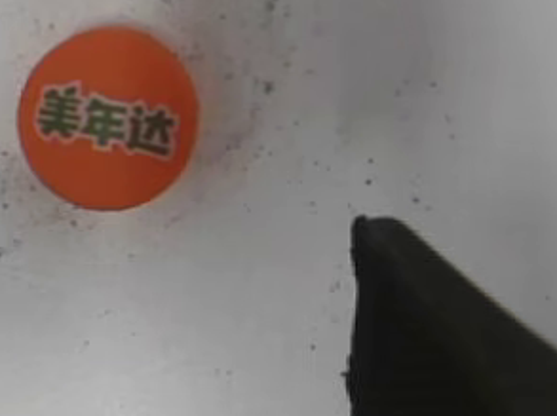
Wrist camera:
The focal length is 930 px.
* **the point at x=14, y=261 depth (from camera) (millimetres):** 156
* **the point at x=529, y=365 depth from viewpoint (millimetres):** 90
* **line length the orange cap near x=107, y=116 to the point at x=240, y=373 (millimetres):** 51
